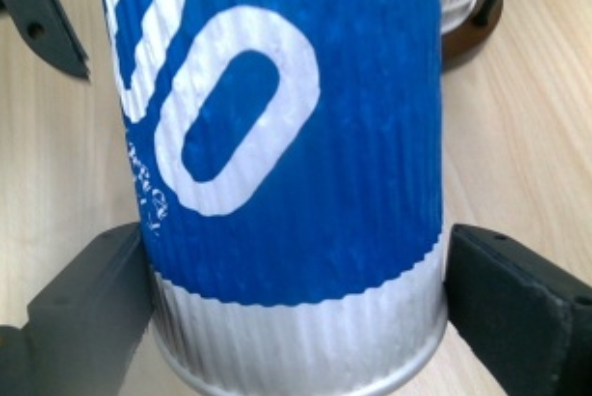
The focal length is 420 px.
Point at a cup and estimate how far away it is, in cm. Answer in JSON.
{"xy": [278, 82], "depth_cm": 5.3}
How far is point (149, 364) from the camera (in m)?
0.17
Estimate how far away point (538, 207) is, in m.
0.19
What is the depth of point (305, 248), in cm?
6.1
